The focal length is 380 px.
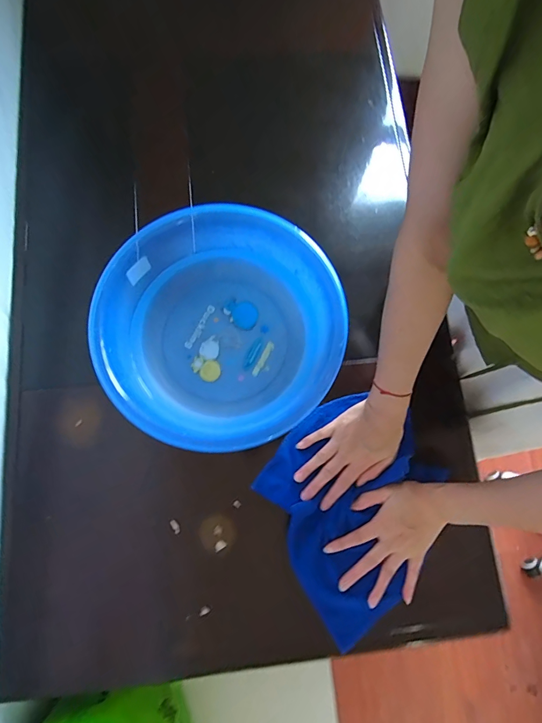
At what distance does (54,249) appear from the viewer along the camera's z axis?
703mm

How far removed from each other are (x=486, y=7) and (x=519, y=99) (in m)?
0.052

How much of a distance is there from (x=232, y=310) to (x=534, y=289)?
403 mm

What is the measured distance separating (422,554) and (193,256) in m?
0.529

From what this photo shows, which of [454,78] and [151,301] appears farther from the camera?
[151,301]

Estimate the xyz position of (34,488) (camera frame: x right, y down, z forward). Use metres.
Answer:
(-0.335, 0.180, 0.539)

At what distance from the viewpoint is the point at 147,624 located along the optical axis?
1.708 feet

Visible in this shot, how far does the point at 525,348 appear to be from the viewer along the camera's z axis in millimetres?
294

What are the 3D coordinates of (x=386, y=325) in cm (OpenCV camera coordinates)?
(14.3, -4.5, 47.2)

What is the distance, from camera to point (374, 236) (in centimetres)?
116.0

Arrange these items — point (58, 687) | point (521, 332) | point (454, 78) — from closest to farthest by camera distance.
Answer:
1. point (454, 78)
2. point (521, 332)
3. point (58, 687)

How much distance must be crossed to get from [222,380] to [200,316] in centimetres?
10.5

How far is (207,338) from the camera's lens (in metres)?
0.580

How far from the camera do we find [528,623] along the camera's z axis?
3.923 feet

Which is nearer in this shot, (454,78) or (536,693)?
(454,78)

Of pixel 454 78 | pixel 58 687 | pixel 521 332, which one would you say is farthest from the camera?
pixel 58 687

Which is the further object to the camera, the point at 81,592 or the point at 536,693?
the point at 536,693

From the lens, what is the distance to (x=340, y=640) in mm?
496

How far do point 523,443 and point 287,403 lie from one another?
1.356ft

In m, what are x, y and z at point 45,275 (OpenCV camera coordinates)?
(-0.397, -0.152, 0.669)

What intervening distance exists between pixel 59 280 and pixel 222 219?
0.364 m

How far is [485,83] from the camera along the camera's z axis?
0.737ft

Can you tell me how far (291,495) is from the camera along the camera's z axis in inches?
21.23
